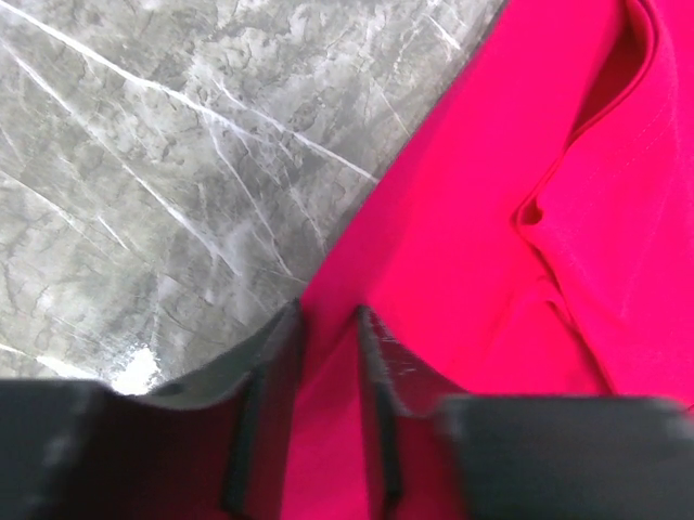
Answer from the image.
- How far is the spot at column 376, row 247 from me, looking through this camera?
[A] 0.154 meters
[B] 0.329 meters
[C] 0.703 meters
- A
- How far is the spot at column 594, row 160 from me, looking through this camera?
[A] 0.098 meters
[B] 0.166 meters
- B
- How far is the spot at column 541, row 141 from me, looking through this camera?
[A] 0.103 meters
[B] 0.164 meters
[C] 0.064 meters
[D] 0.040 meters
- B
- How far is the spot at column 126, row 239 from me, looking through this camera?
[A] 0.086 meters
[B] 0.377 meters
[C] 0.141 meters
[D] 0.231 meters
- C
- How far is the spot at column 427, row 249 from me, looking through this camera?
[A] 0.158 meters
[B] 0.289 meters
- A
